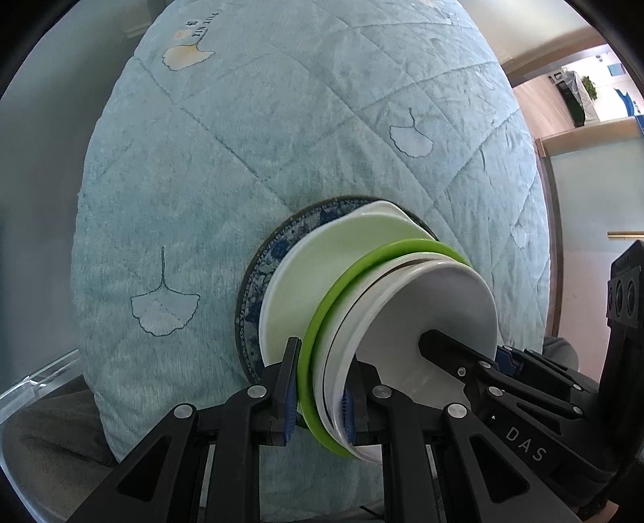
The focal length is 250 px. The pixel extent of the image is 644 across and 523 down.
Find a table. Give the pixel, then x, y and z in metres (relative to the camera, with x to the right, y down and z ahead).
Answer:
(281, 133), at (-0.032, -0.109, 0.163)

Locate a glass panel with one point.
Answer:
(595, 181)

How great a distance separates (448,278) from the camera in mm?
109

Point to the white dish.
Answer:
[333, 274]

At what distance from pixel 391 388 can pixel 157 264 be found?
0.524 ft

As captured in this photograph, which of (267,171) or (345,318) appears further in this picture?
(267,171)

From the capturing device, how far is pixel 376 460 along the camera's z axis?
0.092m

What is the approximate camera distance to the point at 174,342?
147 mm

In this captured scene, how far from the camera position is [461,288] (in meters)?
0.112

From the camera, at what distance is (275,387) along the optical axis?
0.081 m

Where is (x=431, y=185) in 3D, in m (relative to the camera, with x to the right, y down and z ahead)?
(0.103, -0.087, 0.207)

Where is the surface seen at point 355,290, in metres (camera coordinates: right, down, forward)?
(0.013, 0.005, 0.097)

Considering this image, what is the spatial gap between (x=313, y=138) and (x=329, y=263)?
4.07 inches

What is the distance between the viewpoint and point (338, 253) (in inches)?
5.87

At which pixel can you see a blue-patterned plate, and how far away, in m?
(257, 281), 0.155 m

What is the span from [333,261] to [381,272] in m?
0.054

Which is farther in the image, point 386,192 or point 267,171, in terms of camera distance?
point 386,192

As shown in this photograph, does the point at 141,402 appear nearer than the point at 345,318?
No

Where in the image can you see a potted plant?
[589, 86]

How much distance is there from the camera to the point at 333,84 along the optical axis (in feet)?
0.567

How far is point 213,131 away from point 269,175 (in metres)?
0.059

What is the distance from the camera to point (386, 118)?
0.190m
